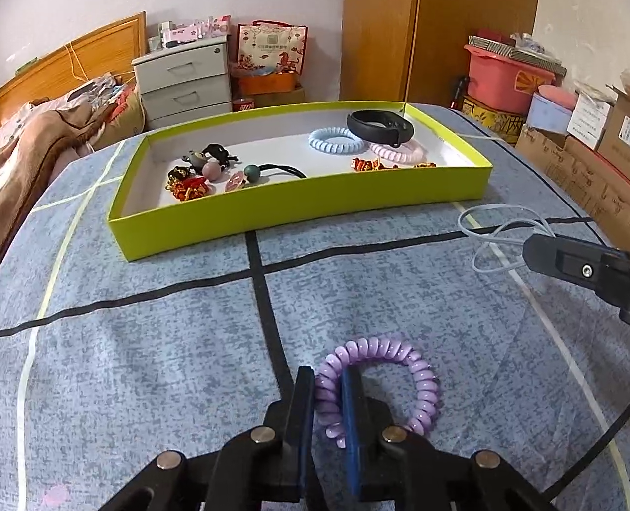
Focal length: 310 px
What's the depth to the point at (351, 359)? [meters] 0.125
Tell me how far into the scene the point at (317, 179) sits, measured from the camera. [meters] 0.175
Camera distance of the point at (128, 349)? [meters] 0.128
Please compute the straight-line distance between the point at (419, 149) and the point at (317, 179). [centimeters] 14.4
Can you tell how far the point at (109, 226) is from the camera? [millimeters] 151
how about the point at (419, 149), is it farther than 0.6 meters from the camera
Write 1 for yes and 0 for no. 0
